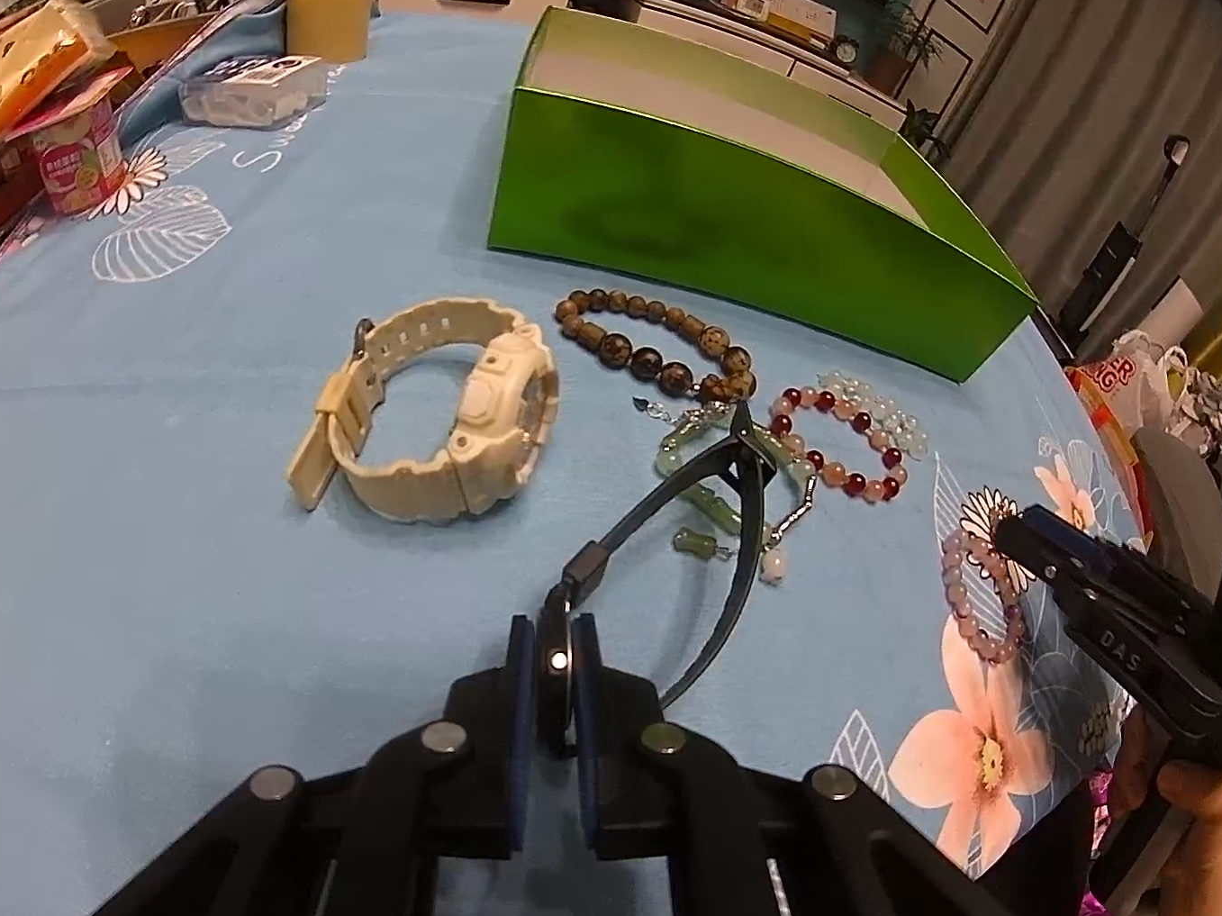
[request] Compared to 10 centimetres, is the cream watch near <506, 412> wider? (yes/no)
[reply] no
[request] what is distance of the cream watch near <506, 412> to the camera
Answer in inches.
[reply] 5.0 inches
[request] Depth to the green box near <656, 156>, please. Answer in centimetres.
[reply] 17.1 centimetres
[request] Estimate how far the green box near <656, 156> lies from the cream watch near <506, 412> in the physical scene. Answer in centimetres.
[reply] 12.1 centimetres
